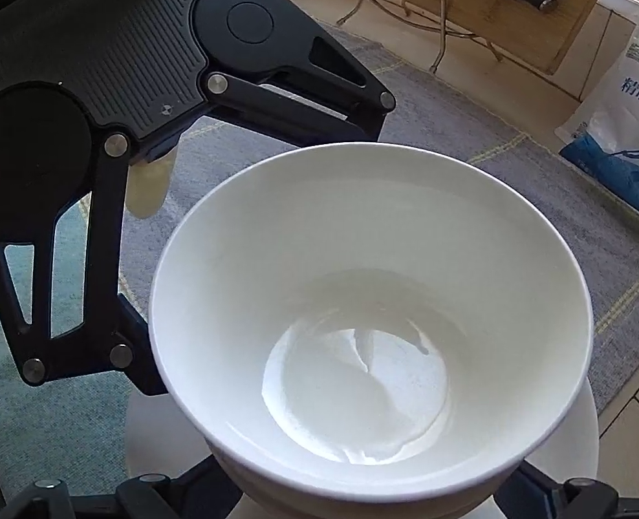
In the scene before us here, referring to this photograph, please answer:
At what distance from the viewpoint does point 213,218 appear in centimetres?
10.8

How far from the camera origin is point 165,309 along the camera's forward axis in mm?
89

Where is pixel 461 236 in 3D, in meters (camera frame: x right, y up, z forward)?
(0.038, 0.007, 0.126)

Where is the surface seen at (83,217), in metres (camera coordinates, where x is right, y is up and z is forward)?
(-0.136, 0.028, 0.257)

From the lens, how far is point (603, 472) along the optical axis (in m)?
0.173

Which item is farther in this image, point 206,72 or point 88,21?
point 206,72

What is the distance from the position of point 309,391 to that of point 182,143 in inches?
9.15

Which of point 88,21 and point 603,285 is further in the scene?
point 603,285

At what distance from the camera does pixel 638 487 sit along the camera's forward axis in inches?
6.60

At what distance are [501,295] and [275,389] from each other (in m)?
0.062

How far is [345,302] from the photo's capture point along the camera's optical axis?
0.449ft

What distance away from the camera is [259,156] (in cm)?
30.0

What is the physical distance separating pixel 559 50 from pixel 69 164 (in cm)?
36.0

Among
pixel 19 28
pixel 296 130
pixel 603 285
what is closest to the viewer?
pixel 19 28

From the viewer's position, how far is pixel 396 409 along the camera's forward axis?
11.9 cm

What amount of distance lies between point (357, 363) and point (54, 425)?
13.8 centimetres

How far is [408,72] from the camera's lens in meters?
0.406

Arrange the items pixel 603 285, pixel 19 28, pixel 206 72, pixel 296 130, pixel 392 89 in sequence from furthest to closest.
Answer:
pixel 392 89 > pixel 603 285 > pixel 296 130 > pixel 206 72 > pixel 19 28

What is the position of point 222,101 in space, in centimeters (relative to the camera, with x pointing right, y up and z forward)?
(-2.9, 4.7, 13.5)

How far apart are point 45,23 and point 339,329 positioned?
12.2 cm

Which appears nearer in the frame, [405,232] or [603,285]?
[405,232]

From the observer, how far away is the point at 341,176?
0.424 feet

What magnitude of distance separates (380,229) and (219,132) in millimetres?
215
